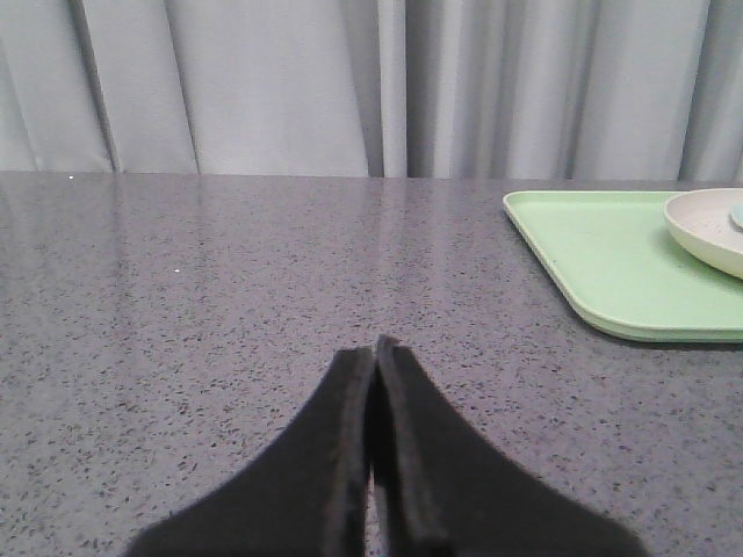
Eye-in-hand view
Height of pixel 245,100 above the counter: 81 mm
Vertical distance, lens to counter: 159 mm
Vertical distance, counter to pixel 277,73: 108 mm
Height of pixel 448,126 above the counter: 54 mm
